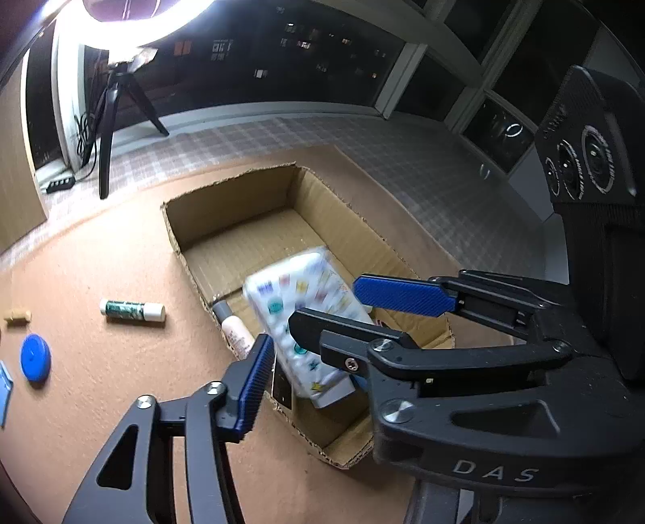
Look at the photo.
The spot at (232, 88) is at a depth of 40.3 cm.
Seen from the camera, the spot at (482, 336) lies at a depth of 31.0 cm.
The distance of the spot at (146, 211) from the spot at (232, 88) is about 36.2 cm.
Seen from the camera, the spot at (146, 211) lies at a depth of 24.7 cm.
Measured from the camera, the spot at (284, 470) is 15.7 cm away.
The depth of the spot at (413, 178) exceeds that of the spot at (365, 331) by 43.0 cm.
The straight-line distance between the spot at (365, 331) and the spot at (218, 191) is 21.2 cm.
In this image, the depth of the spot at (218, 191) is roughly 22.6 cm.
